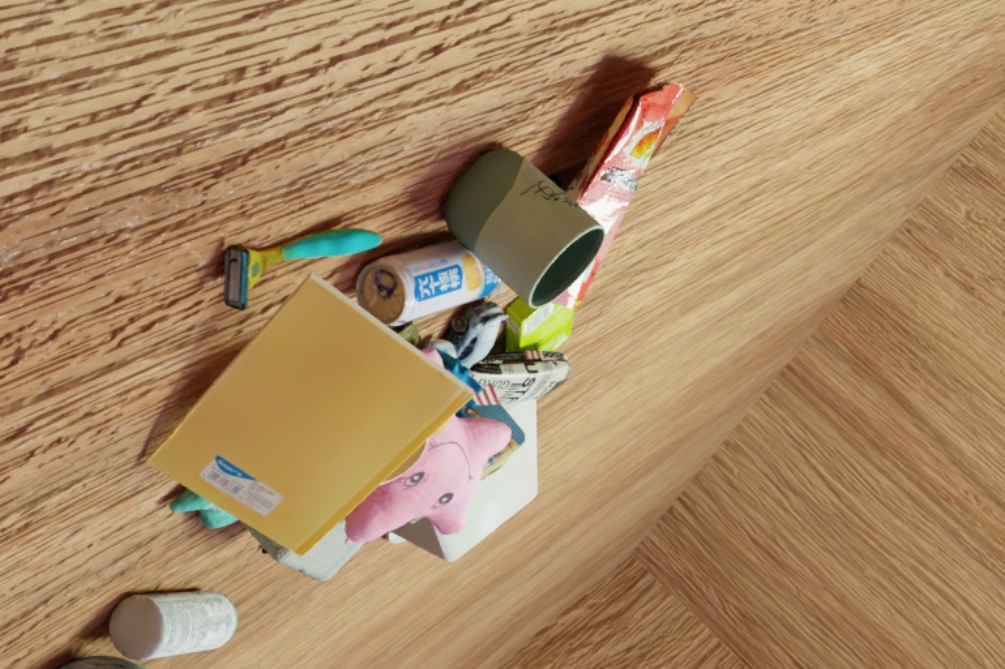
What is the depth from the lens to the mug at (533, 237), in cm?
94.1
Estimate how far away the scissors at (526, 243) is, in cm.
111.8
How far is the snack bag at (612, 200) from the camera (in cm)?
104.5
